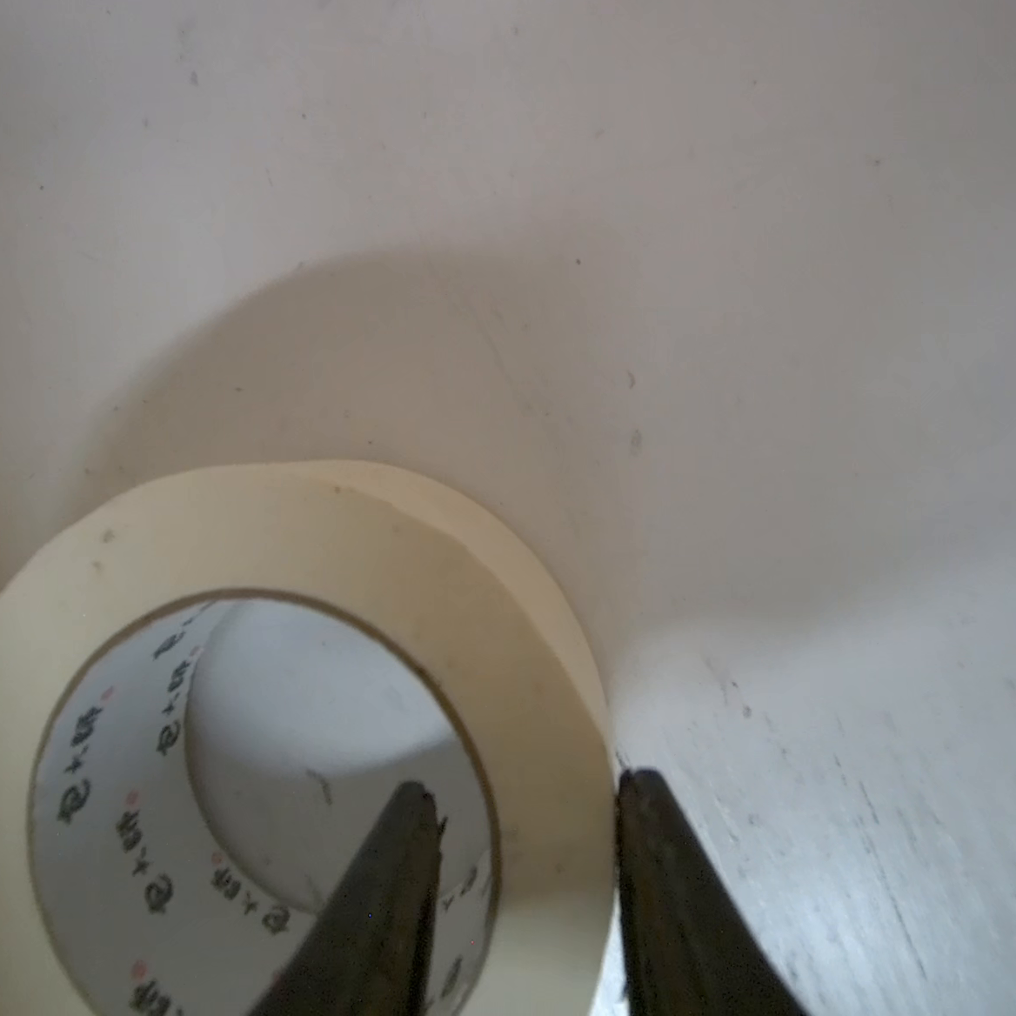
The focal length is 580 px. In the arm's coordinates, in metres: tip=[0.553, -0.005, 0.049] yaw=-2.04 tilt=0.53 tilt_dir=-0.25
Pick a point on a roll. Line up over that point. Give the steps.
Roll: at (301, 531)
Going straight down, the gripper lands at: (513, 817)
Offset right in the image ≈ -0.030 m
Offset up in the image ≈ 0.043 m
Image right, in the arm's axes = (cos(yaw), sin(yaw)) = (cos(-2.04), sin(-2.04)) = (-0.452, -0.892)
Image up, in the arm's axes = (-sin(yaw), cos(yaw)) = (0.892, -0.452)
Move = offset right × image right + offset up × image up = -0.030 × (-0.452, -0.892) + 0.043 × (0.892, -0.452) = (0.052, 0.007) m
New position = tip + move = (0.553, -0.005) + (0.052, 0.007) = (0.605, 0.002) m
Length of the move = √(0.052² + 0.007²) = 0.052 m
Already lined up (within 0.02 m)? 0.052 ≥ 0.02, so no
